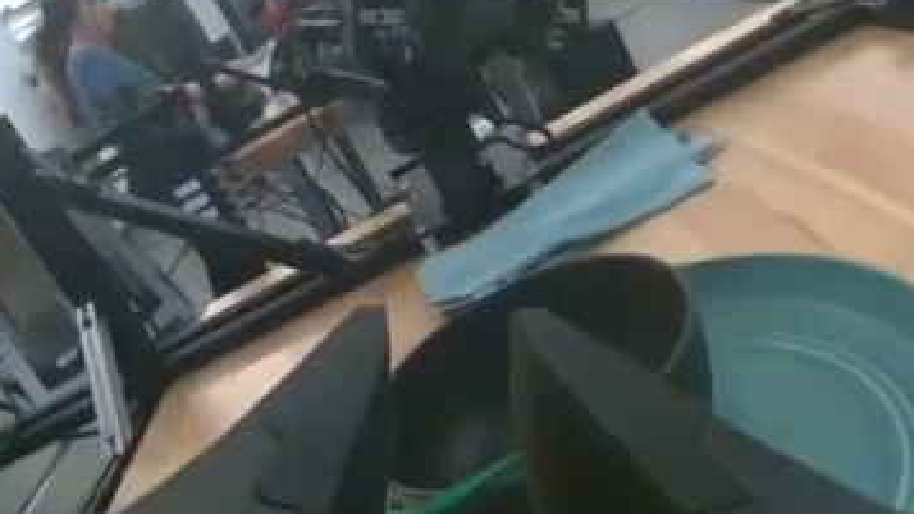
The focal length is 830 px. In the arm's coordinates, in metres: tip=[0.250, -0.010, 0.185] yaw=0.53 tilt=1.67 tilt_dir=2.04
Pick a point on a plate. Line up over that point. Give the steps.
Plate: pixel (871, 387)
Spot straight below the gripper: below the image
Offset right in the image ≈ 0.115 m
Offset up in the image ≈ 0.204 m
Image right, in the arm's axes = (cos(yaw), sin(yaw)) = (cos(0.53), sin(0.53)) = (0.863, 0.506)
Image up, in the arm's axes = (-sin(yaw), cos(yaw)) = (-0.506, 0.863)
Move = offset right * image right + offset up * image up = 0.115 * (0.863, 0.506) + 0.204 * (-0.506, 0.863) = (-0.004, 0.234) m
Target = tip + move = (0.250, -0.010) + (-0.004, 0.234) = (0.246, 0.224) m
Length of the move = sqrt((-0.004)^2 + 0.234^2) = 0.234 m
Lined up to begin with (within 0.02 m)? 0.234 >= 0.02, so no
